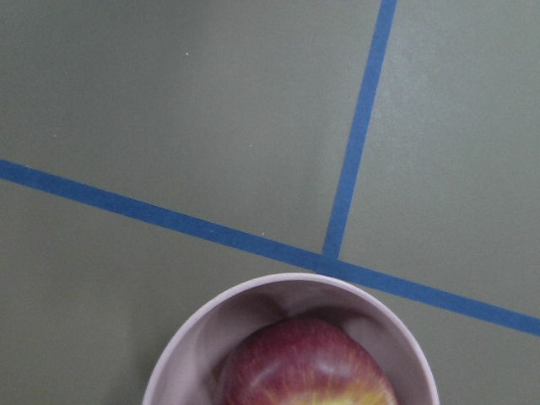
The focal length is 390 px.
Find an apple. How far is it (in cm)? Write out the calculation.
Position in the image: (299, 360)
Edges: (225, 361), (374, 361)
Size in the image = 374 - 225 = 149 px
Physical size ≈ 6.7 cm
Distance = focal length * physical size / size in the image = 390 * 6.7 / 149 = 17.5 cm
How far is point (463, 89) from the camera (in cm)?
24.9
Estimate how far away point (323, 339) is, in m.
0.17
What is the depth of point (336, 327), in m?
0.18
